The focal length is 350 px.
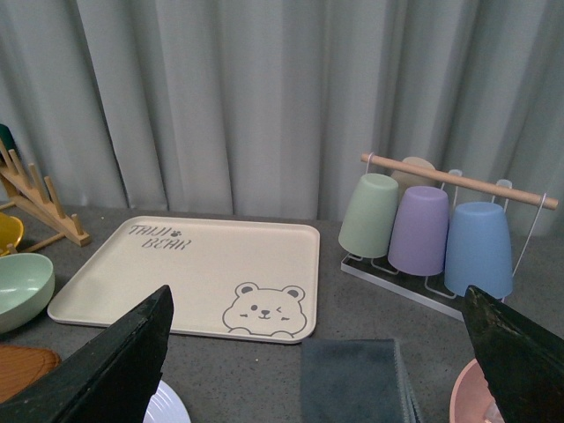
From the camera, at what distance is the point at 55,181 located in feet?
2.40

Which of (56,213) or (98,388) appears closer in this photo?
(98,388)

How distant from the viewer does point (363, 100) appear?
59.2cm

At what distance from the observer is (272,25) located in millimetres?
531

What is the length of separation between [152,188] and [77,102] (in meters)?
0.20

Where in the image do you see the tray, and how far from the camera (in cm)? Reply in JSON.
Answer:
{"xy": [204, 265], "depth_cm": 57.9}

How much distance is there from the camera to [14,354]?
414mm

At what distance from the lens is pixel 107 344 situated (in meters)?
0.07

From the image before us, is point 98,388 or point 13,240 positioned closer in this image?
point 98,388

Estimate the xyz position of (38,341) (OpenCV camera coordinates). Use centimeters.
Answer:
(-31.6, 16.2, 44.9)

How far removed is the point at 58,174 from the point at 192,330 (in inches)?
19.72

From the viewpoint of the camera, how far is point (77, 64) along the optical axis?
0.60 metres

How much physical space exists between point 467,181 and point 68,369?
48.8 centimetres

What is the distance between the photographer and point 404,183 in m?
0.50

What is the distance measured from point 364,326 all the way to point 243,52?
457 millimetres

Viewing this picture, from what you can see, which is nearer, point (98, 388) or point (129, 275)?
point (98, 388)

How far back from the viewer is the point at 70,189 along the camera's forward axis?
74.0 centimetres

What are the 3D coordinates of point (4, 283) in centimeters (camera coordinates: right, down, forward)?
(-40.8, 9.9, 51.0)
